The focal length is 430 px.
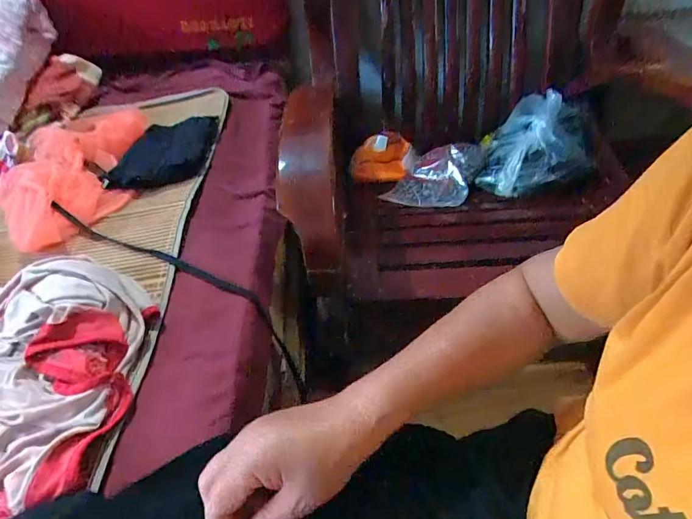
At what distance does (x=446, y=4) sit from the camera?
2.361 feet

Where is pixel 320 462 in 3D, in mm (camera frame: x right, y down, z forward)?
(-18, 141, 300)

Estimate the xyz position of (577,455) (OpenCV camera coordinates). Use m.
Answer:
(0.164, 0.138, 0.305)

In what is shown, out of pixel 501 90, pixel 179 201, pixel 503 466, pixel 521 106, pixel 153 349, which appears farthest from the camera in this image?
pixel 501 90

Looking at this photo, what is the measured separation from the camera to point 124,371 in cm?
43.8

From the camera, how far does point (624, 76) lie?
2.647 ft

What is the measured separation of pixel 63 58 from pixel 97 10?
12.8 centimetres

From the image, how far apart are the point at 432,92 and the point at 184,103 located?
525 mm

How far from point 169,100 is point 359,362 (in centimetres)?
68.0

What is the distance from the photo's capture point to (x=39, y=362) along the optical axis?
40.7 centimetres

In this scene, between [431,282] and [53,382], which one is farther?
[431,282]

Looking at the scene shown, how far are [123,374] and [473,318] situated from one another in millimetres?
347

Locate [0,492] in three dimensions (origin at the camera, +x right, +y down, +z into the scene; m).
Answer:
(-0.270, 0.182, 0.338)

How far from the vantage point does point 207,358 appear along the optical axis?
47.0 cm

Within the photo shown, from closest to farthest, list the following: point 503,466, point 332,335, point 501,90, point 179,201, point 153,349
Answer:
point 503,466
point 153,349
point 179,201
point 332,335
point 501,90

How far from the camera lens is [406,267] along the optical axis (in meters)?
0.693

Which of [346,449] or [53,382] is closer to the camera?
[346,449]

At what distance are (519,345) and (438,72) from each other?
2.056ft

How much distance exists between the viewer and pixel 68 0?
89.2 centimetres

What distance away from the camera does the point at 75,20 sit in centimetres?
92.5

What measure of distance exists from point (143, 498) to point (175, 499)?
0.024m

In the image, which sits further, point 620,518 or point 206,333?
point 206,333

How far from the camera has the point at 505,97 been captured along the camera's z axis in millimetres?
958
